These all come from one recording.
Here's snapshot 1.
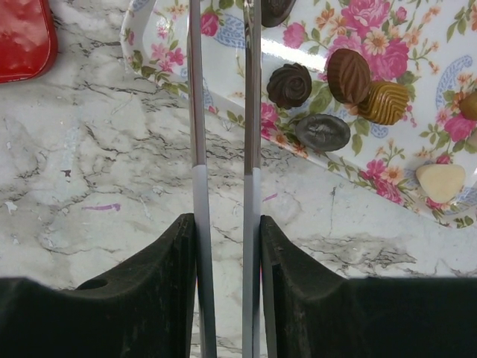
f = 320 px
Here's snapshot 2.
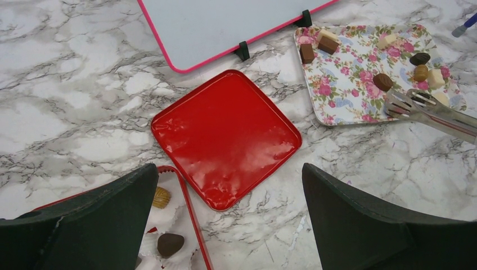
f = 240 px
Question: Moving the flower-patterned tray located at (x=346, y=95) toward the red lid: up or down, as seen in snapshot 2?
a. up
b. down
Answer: b

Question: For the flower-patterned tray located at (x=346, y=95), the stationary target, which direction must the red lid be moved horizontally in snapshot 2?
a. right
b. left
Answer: a

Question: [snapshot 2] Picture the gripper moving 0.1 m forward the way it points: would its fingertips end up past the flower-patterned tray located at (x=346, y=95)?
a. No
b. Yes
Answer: a

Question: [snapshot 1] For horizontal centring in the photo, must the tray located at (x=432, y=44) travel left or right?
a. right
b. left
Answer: b

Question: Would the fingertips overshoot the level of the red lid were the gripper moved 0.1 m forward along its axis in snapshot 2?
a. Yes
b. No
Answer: b

